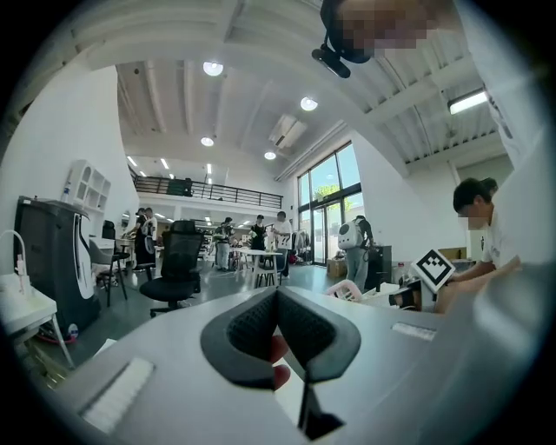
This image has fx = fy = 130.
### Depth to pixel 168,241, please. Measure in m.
1.287 m

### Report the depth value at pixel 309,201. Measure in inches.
229.1 in

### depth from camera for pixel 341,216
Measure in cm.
425.7 cm

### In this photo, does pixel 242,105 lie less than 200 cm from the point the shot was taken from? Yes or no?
no

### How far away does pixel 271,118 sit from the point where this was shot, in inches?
170.3 in

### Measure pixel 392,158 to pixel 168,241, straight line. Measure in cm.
369.6 cm

